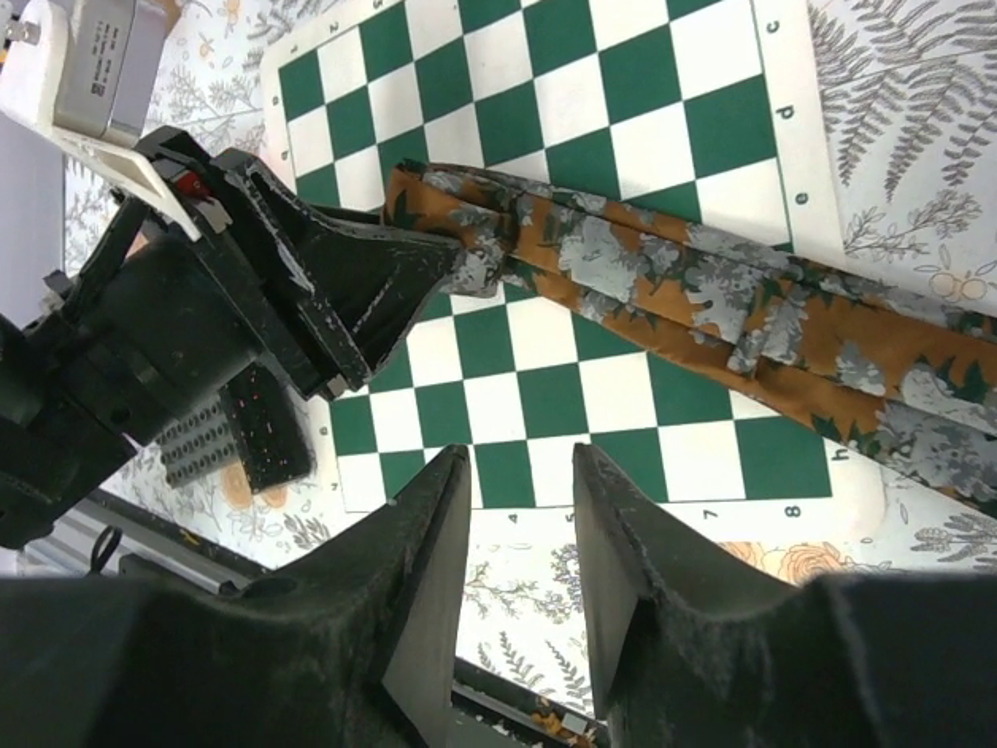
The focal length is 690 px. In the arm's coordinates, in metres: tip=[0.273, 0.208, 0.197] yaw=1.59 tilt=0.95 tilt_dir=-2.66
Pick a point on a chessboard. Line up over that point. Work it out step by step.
Chessboard: pixel (627, 92)
Going straight down, the gripper lands at: (737, 394)
Offset right in the image ≈ -0.056 m
Offset up in the image ≈ 0.141 m
Image right, in the arm's axes = (cos(yaw), sin(yaw)) = (cos(1.59), sin(1.59)) = (-0.019, 1.000)
Image up, in the arm's axes = (-sin(yaw), cos(yaw)) = (-1.000, -0.019)
Move = offset right × image right + offset up × image up = -0.056 × (-0.019, 1.000) + 0.141 × (-1.000, -0.019) = (-0.140, -0.059) m
Goal = tip + move = (0.273, 0.208) + (-0.140, -0.059) = (0.133, 0.149) m
Distance to move = √((-0.140)² + (-0.059)²) = 0.152 m
Already lined up (within 0.02 m)? 0.152 ≥ 0.02, so no
